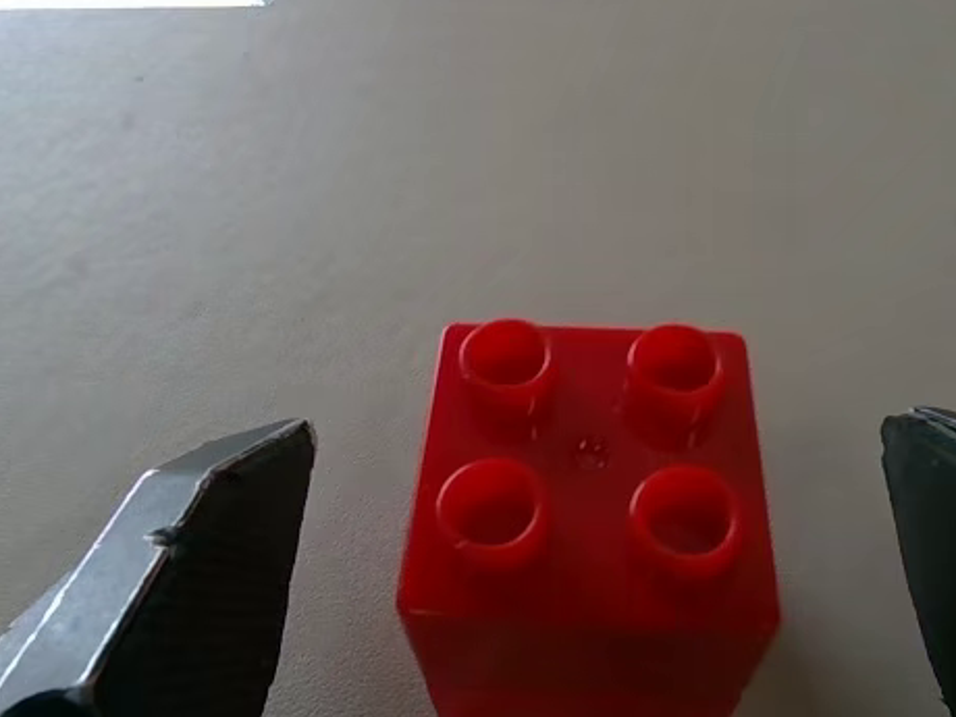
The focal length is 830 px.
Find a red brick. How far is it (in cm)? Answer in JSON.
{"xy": [589, 528], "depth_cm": 8.4}
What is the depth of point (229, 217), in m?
0.152
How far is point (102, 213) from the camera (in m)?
0.153
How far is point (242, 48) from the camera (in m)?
0.182
